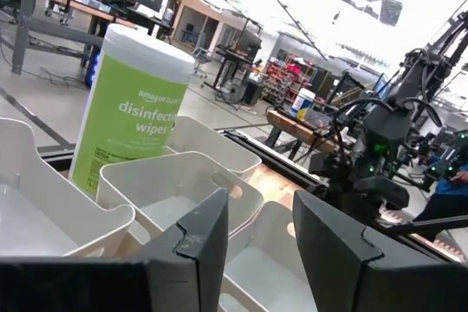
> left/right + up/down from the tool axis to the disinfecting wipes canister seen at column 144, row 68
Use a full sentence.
The sideways and vertical offset from the gripper's axis to the disinfecting wipes canister is 11.0 centimeters left and 4.4 centimeters up.
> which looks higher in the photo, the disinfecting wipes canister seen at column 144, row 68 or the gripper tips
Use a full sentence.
In the photo, the disinfecting wipes canister seen at column 144, row 68 appears higher than the gripper tips.
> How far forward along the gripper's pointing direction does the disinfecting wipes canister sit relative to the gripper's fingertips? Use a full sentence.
The along-axis distance from the fingertips to the disinfecting wipes canister works out to 21.4 centimeters.
